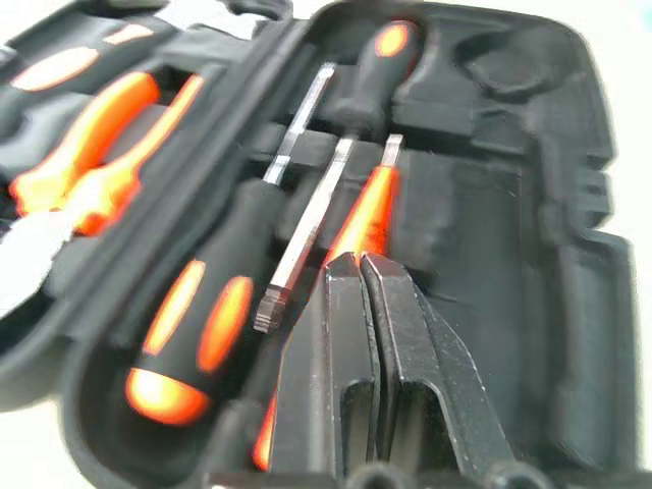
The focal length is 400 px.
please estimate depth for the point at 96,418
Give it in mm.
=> 101
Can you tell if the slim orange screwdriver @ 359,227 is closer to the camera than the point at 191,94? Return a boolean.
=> True
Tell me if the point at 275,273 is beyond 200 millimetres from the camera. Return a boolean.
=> False
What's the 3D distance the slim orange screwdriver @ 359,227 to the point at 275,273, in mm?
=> 31
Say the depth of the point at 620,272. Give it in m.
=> 0.12
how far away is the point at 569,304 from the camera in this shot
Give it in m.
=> 0.12
